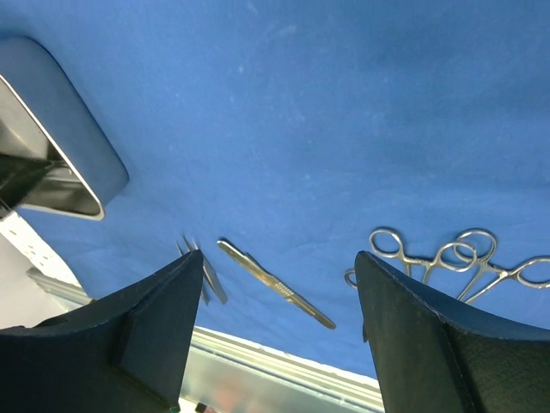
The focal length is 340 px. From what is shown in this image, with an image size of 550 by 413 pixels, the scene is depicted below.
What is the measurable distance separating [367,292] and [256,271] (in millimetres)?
221

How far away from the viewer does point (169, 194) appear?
313mm

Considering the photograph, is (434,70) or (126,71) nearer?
(434,70)

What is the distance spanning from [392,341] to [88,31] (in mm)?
257

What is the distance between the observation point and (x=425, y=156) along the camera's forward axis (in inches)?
7.54

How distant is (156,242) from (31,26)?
22.4 centimetres

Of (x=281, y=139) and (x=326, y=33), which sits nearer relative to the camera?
(x=326, y=33)

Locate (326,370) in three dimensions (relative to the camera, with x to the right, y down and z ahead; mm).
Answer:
(63, 221, 469)

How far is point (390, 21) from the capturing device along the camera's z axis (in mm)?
153

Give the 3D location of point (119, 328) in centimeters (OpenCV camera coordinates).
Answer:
(-3.5, 2.5, 7.2)

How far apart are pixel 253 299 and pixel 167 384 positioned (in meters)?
0.29

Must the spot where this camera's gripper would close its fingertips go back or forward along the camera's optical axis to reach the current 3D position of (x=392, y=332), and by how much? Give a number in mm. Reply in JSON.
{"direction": "back", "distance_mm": 52}

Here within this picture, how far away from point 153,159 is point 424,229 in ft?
0.73

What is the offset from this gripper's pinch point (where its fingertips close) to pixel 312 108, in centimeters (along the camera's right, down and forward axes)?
(1.9, -7.9, 5.0)

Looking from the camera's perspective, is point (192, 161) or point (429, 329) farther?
point (192, 161)

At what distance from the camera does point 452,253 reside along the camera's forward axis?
0.23 meters

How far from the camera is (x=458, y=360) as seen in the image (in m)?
0.06

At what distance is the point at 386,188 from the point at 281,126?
0.255 ft

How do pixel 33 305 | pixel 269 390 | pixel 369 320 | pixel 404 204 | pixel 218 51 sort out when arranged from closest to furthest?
pixel 369 320 → pixel 218 51 → pixel 404 204 → pixel 269 390 → pixel 33 305

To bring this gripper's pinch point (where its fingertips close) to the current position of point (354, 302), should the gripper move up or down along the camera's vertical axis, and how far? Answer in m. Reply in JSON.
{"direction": "down", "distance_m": 0.066}

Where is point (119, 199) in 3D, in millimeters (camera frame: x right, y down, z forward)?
(-171, -13, 353)

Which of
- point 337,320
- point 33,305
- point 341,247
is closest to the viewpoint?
point 341,247

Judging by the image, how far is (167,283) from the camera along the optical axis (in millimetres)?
100

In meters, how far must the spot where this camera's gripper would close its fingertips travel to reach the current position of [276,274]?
0.19

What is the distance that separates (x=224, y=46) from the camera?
0.635 ft

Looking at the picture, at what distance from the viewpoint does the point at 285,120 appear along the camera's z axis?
0.21m

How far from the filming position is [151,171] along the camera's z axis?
30.0 cm
